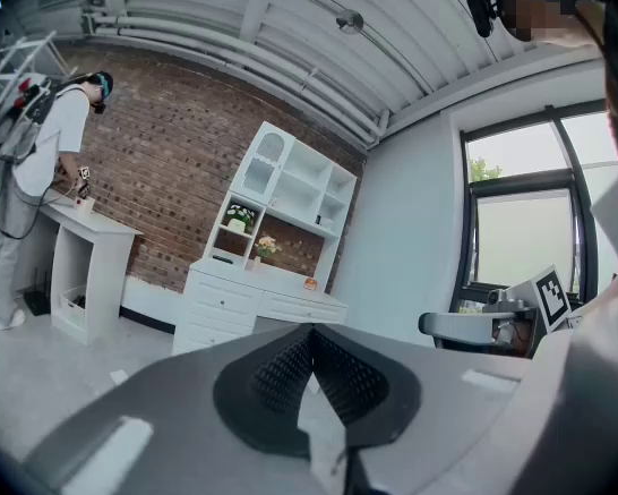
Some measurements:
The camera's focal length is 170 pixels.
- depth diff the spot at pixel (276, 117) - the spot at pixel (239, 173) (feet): 1.4
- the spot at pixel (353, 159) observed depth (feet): 6.7
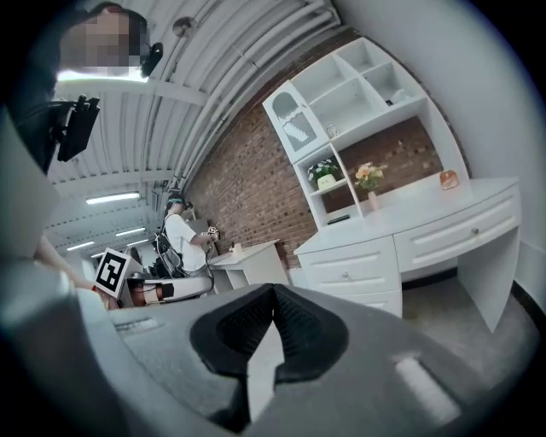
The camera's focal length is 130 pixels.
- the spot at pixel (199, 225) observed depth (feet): 7.3
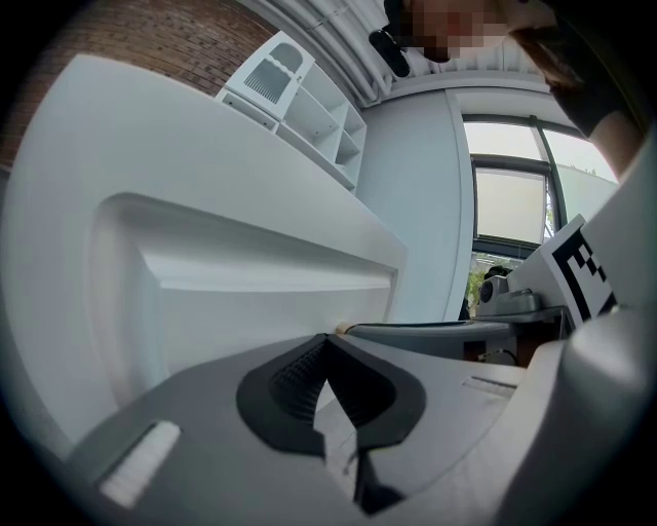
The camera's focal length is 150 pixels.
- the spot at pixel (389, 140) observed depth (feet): 4.3
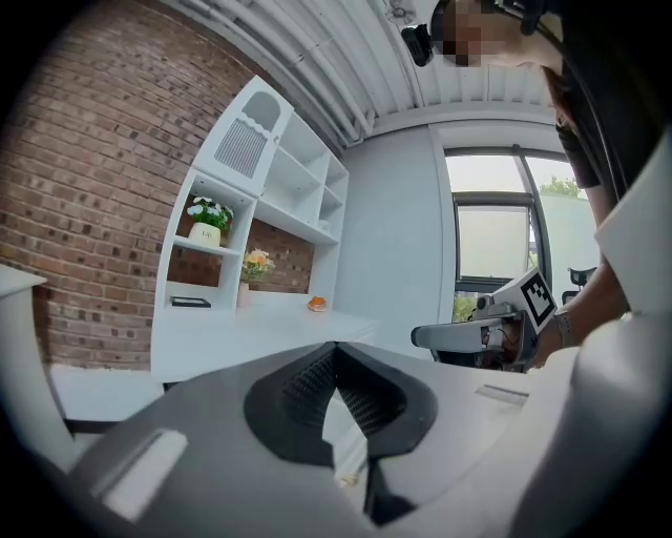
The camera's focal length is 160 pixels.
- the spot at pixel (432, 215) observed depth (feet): 3.9
